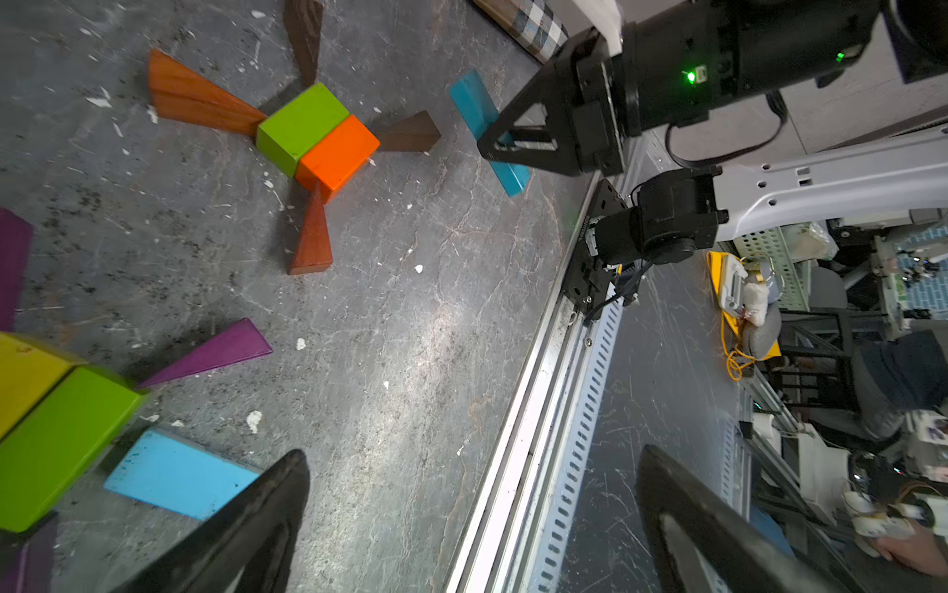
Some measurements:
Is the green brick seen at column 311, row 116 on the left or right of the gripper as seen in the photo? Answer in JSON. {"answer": "left"}
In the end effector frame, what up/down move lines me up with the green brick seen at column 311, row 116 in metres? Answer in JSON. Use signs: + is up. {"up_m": 0.081}
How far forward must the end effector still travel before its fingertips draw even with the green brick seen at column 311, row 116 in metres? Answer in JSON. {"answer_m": 0.203}
